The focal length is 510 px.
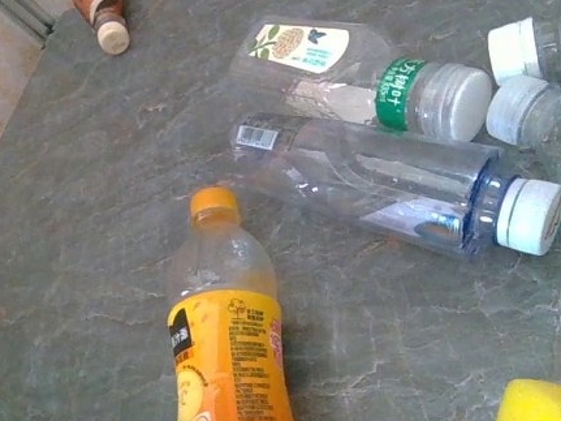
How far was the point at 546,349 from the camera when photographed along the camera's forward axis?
23.1 centimetres

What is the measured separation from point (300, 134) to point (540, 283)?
13.9cm

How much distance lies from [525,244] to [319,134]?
0.373 feet

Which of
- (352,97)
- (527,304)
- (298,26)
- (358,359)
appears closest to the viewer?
(527,304)

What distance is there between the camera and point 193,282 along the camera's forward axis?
26.9cm

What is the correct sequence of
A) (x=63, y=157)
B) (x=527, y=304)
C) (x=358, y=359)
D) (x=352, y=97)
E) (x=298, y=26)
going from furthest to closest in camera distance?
(x=63, y=157), (x=298, y=26), (x=352, y=97), (x=358, y=359), (x=527, y=304)

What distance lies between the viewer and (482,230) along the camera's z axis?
0.23 m

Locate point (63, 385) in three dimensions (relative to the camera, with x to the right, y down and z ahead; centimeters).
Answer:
(-16.4, 13.2, 37.0)

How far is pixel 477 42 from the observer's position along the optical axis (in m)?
0.33

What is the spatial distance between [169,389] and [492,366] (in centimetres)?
19.1

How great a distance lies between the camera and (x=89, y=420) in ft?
1.12

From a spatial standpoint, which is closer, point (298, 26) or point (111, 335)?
point (298, 26)

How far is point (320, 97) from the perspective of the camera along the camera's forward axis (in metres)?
0.30

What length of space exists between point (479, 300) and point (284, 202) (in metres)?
0.14

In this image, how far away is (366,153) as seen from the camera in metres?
0.26

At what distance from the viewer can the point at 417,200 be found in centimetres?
23.9

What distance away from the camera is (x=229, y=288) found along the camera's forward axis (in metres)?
0.26

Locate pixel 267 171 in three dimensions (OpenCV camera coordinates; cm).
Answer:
(-0.8, -2.2, 28.7)

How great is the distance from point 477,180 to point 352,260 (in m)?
0.09

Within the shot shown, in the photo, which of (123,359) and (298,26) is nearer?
(298,26)

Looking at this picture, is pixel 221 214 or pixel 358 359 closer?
pixel 358 359

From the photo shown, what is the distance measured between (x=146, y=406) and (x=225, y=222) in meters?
0.13

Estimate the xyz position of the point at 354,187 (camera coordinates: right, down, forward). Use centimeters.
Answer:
(3.7, -1.2, 25.8)
